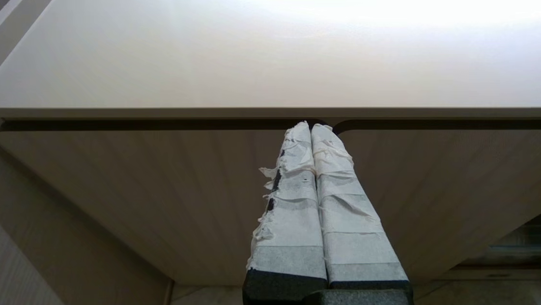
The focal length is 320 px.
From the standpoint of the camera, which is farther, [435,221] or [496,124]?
[435,221]

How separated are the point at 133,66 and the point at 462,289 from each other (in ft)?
4.084

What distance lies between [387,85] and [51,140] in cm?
39.9

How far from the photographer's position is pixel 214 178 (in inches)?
17.73

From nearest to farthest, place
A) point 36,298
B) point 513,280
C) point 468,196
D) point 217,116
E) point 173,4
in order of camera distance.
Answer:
point 217,116
point 173,4
point 468,196
point 36,298
point 513,280

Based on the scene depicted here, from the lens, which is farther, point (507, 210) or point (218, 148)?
point (507, 210)

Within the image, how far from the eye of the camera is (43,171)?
0.454 metres

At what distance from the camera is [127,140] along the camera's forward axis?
0.379 meters

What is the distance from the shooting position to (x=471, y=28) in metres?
0.394

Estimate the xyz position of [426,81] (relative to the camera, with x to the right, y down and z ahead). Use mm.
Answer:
(175, -80, 343)

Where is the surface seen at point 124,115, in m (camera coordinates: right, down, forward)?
(-0.157, -0.039, 0.343)

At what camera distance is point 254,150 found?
1.276 ft

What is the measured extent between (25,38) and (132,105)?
0.651 feet

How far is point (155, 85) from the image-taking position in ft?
1.149

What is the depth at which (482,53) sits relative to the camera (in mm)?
367

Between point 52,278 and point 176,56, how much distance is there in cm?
48.4

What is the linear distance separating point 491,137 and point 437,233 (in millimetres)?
345

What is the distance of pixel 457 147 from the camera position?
375 mm

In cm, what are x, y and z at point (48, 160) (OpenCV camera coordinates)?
(-29.5, 1.0, 42.4)

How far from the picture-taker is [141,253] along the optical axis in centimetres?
78.0

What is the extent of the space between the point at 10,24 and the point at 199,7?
22.4 cm

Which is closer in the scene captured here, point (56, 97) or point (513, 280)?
point (56, 97)

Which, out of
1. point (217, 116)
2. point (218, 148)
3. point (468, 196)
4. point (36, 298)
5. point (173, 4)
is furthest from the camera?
point (36, 298)
